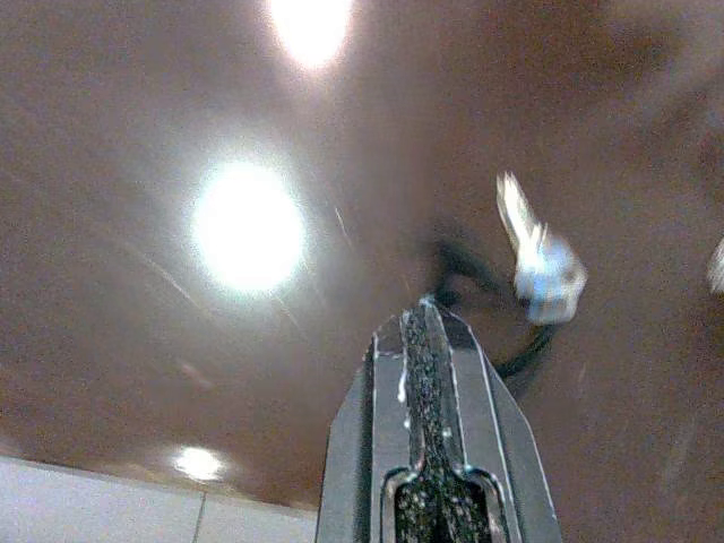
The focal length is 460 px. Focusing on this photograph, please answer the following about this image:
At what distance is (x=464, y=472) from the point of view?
0.206 ft

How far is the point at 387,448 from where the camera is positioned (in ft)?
0.221

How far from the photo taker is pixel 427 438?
0.222ft

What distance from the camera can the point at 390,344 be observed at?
0.291 ft

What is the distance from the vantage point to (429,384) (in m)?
0.076

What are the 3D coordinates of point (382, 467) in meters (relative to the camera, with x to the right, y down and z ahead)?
(0.002, 0.028, 0.065)

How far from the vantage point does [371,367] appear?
0.275 ft

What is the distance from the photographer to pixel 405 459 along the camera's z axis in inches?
2.58

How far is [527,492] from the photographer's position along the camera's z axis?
0.063 m

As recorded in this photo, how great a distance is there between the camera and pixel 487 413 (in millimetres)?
70

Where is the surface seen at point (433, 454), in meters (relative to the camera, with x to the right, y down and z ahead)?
(0.010, 0.027, 0.066)

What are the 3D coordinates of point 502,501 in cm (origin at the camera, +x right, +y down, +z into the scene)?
(1.8, 3.1, 6.0)
